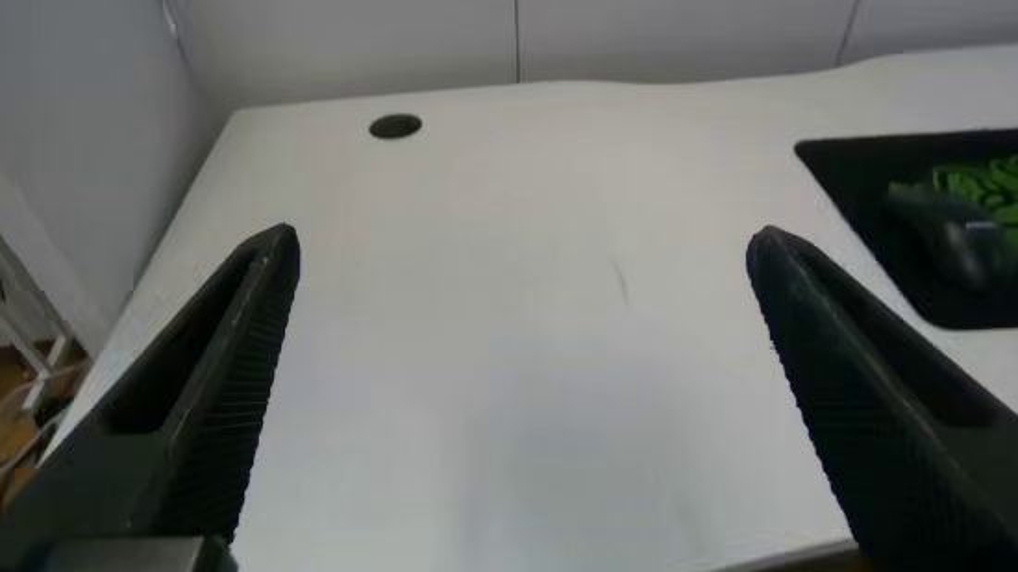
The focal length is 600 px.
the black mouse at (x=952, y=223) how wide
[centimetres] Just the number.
4.9
